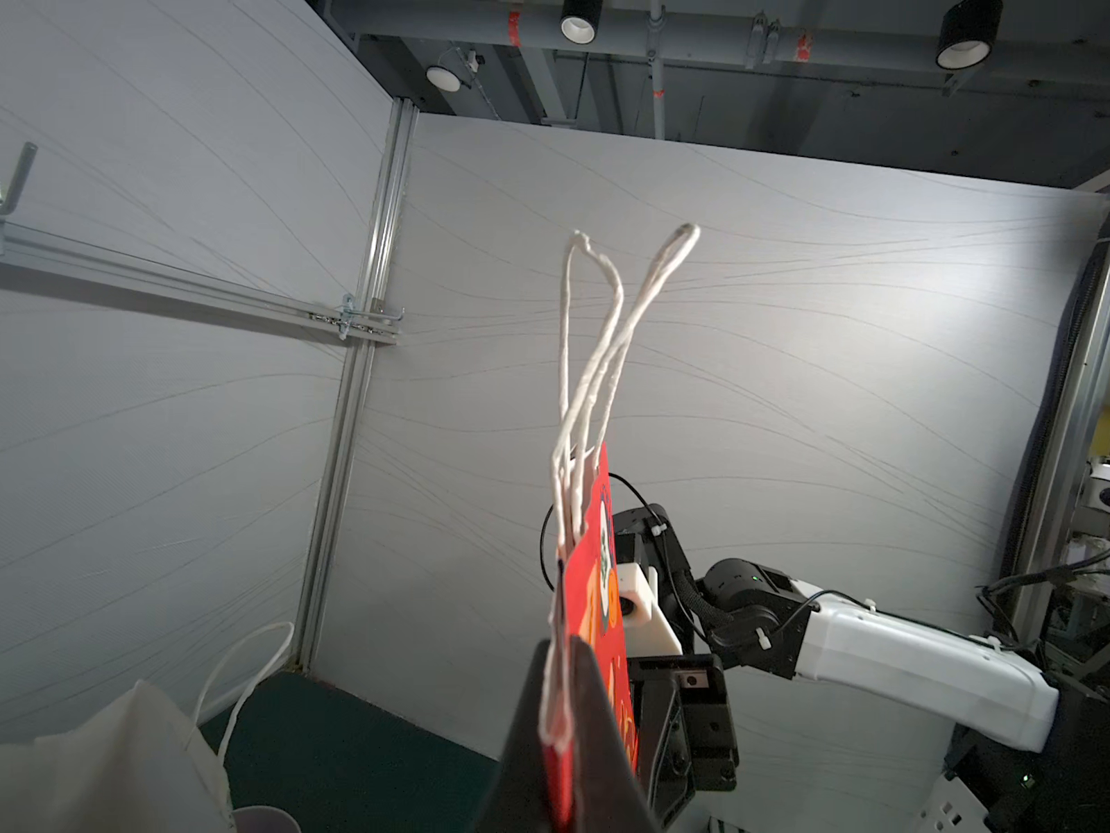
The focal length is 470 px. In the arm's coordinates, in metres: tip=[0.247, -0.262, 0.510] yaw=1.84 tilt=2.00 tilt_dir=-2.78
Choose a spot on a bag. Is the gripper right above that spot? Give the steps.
Bag: pixel (132, 773)
Spot straight below the gripper: (561, 665)
Gap right in the image ≈ -0.262 m
Gap up in the image ≈ 0.238 m (measured in the arm's xy plane; from this camera angle, the point appears below the landing spot)
Image right, in the arm's axes = (cos(yaw), sin(yaw)) = (cos(1.84), sin(1.84)) = (-0.266, 0.964)
Image up, in the arm's axes = (-sin(yaw), cos(yaw)) = (-0.964, -0.266)
Move = gap right * image right + gap up * image up = -0.262 * (-0.266, 0.964) + 0.238 * (-0.964, -0.266) = (-0.160, -0.316) m
Target = tip + move = (0.247, -0.262) + (-0.160, -0.316) = (0.087, -0.578) m
Length of the move = sqrt((-0.160)^2 + (-0.316)^2) = 0.354 m
Lined up (within 0.02 m)? 0.354 >= 0.02, so no
